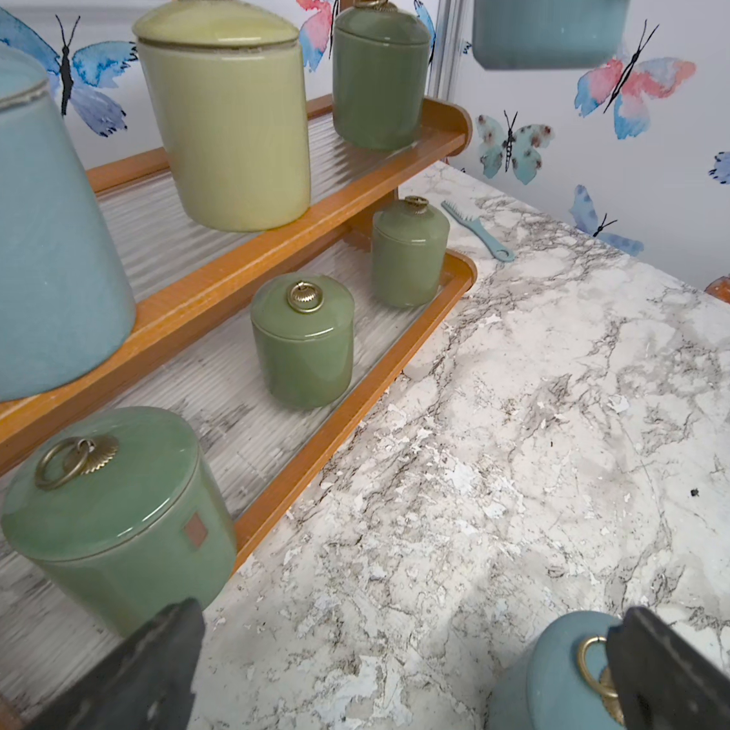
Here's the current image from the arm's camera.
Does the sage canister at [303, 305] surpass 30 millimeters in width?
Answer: Yes
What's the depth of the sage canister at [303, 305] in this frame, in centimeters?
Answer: 29.9 centimeters
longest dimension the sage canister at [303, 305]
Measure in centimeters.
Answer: 9.7 centimeters
